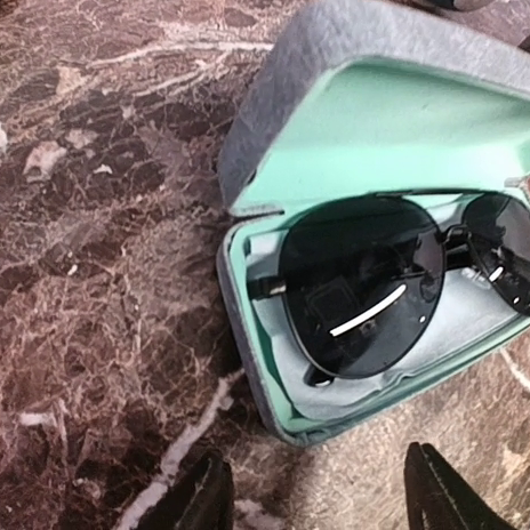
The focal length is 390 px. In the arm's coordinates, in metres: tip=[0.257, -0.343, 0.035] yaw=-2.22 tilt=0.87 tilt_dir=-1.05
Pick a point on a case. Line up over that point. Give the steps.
Case: at (375, 95)
Where the gripper would land: (288, 454)
Error right in the image ≈ -0.003 m
Error up in the image ≈ 0.085 m
Image right, in the arm's axes = (cos(yaw), sin(yaw)) = (cos(-2.22), sin(-2.22)) = (-0.605, -0.797)
Image up, in the arm's axes = (-sin(yaw), cos(yaw)) = (0.797, -0.605)
Move = error right · image right + error up · image up = -0.003 · (-0.605, -0.797) + 0.085 · (0.797, -0.605) = (0.070, -0.049) m
Target = tip + move = (0.257, -0.343) + (0.070, -0.049) = (0.327, -0.392) m
Length of the move = √(0.070² + (-0.049)²) = 0.085 m
Already lined up (within 0.02 m)? 0.085 ≥ 0.02, so no
